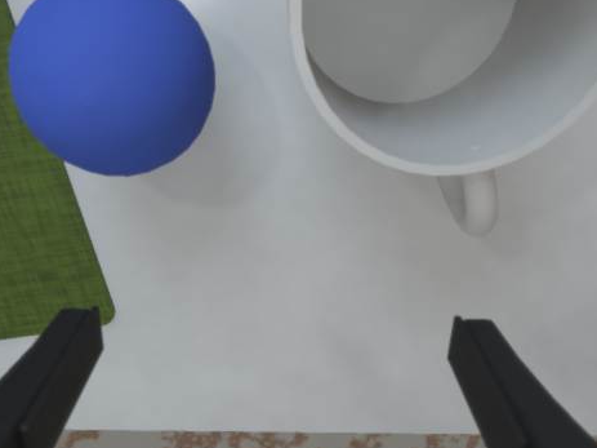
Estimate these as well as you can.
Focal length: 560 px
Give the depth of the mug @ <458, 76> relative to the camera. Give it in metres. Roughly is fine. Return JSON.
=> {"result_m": 0.22}
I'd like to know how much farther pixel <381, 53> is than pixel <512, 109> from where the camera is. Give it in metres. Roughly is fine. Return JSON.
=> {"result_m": 0.04}
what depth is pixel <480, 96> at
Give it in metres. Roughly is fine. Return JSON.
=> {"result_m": 0.20}
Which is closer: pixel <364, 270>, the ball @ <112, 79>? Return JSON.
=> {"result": "ball @ <112, 79>"}
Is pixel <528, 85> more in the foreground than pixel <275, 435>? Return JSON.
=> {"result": true}
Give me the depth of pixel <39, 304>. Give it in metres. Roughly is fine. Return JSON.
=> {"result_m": 0.26}
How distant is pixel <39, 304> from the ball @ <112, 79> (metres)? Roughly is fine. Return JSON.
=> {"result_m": 0.15}
